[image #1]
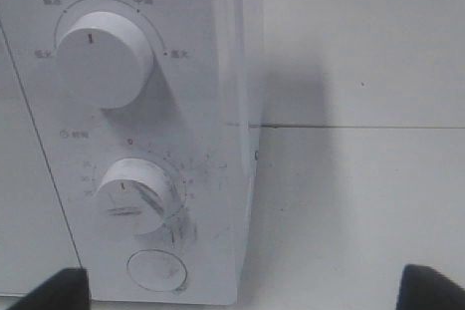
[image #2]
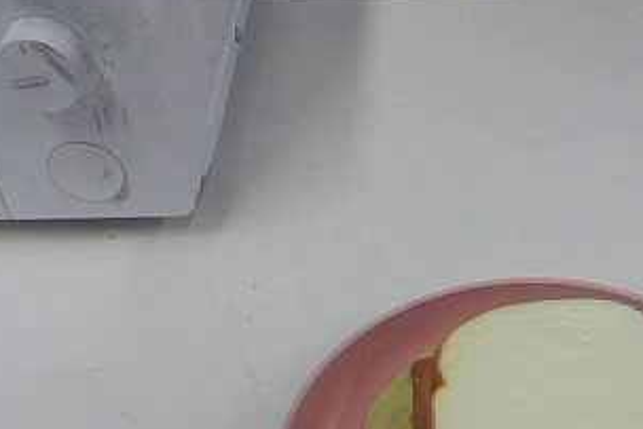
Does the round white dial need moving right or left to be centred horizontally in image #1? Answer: right
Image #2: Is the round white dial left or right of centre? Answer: left
